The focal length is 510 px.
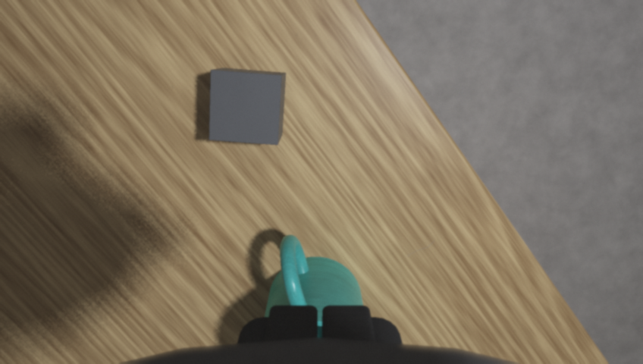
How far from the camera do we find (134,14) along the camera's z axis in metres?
0.346

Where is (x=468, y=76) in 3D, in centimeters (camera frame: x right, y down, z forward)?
(36.8, -26.4, 126.1)

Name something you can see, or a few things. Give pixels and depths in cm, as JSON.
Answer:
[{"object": "cube", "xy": [246, 105], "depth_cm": 31.8}]

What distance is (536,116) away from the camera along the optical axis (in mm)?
1287

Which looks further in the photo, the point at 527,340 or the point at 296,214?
the point at 527,340

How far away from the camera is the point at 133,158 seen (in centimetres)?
37.1

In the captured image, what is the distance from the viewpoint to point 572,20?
1230 mm

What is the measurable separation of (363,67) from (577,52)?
110.3 centimetres

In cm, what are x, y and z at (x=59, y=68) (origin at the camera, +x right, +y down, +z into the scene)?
(-18.4, -7.9, 35.5)

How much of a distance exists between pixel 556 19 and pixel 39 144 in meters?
1.217

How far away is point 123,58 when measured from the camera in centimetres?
35.3

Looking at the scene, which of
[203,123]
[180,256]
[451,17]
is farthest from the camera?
[451,17]

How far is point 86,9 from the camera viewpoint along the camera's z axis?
345 mm

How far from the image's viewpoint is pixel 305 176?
37.5 cm

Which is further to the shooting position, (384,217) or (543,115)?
(543,115)

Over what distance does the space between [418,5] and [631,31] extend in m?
0.528

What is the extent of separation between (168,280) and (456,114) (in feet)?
3.386

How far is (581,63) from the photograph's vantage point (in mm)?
1255
